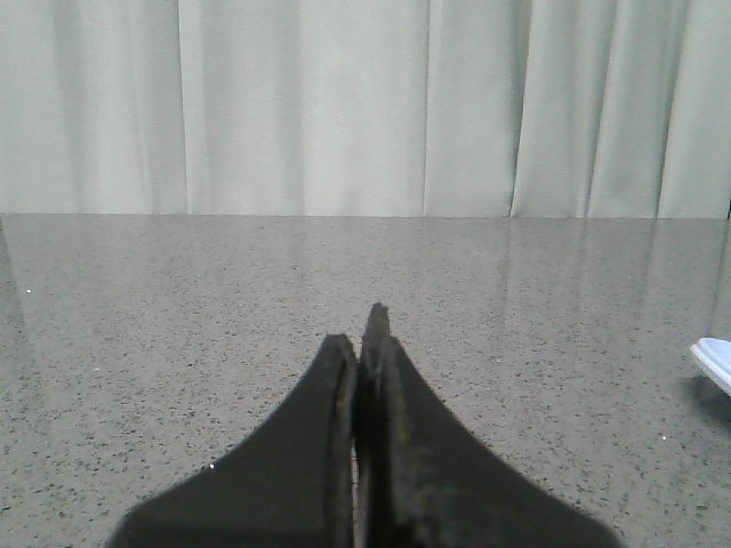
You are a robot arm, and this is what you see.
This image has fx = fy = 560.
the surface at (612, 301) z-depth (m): 0.465
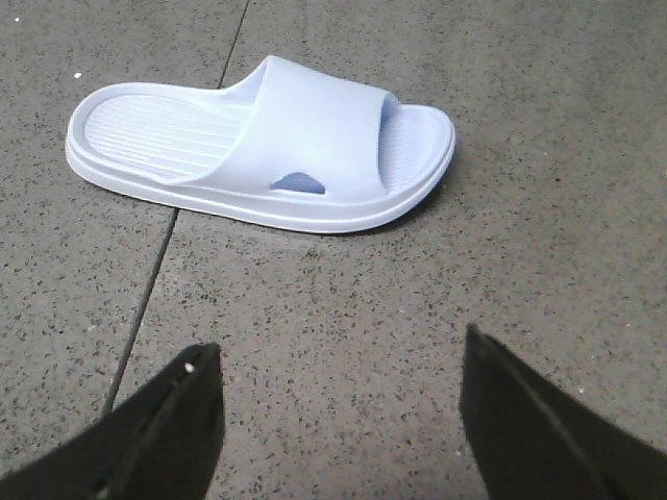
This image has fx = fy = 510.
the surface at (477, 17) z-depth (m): 0.459
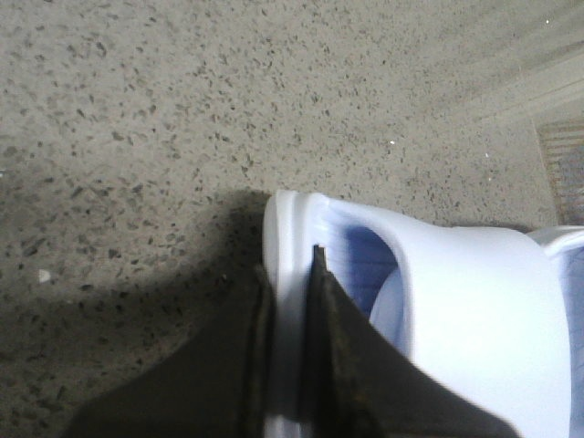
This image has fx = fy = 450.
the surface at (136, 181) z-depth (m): 0.130
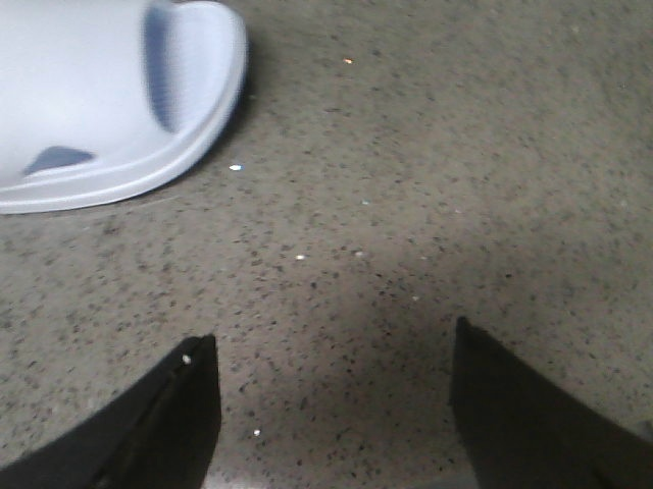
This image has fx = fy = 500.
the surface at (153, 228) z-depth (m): 0.251
